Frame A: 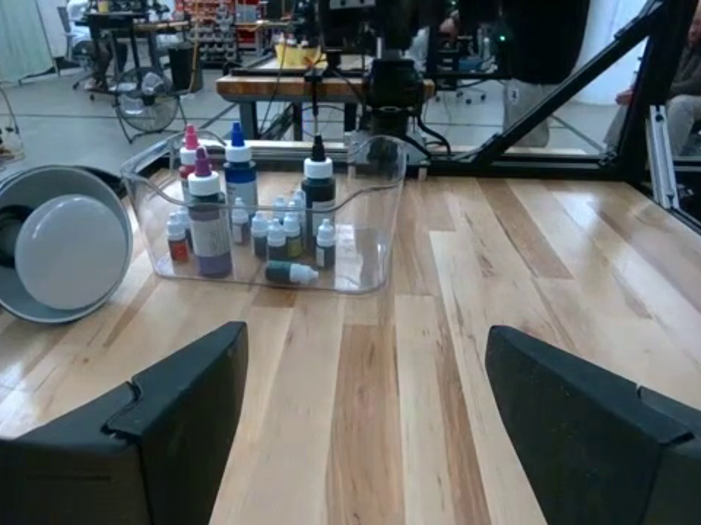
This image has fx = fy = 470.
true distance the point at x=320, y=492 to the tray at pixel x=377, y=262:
9 inches
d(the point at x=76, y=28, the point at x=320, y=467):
227 inches
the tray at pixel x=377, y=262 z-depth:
17 inches
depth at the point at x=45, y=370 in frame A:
13 inches
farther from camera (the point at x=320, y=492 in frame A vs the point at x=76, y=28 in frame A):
The point at x=76, y=28 in frame A
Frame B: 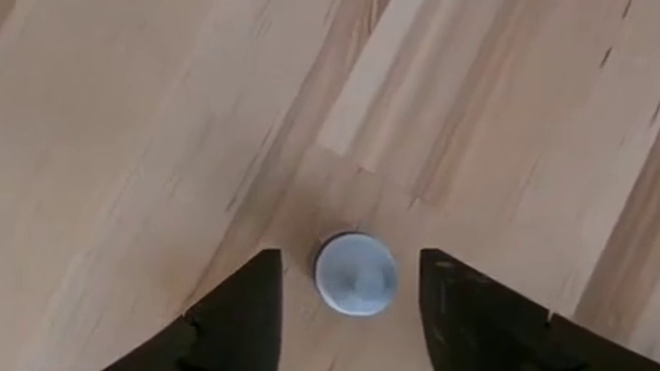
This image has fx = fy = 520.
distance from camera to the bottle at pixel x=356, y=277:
4 inches
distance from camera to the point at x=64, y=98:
6 inches
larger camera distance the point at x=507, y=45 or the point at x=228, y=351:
The point at x=507, y=45
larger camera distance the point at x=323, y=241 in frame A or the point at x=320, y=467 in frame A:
The point at x=323, y=241 in frame A
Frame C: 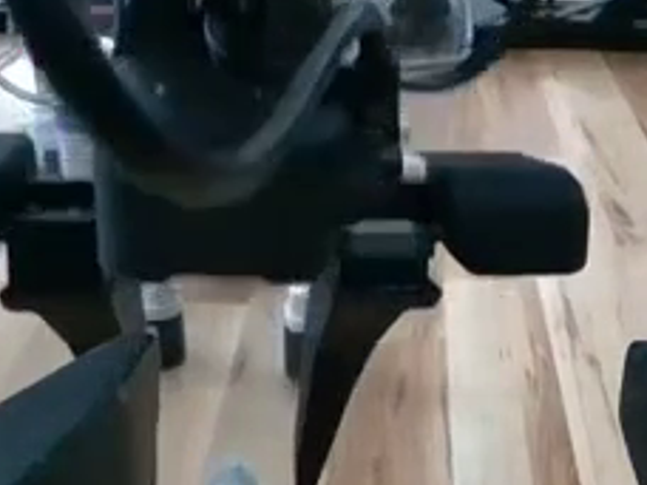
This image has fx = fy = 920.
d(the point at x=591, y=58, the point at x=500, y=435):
17 inches
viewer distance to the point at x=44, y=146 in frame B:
6 inches
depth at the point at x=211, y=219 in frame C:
7 inches
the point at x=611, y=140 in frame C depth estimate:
22 inches
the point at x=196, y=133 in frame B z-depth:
6 inches
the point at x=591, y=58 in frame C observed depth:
28 inches
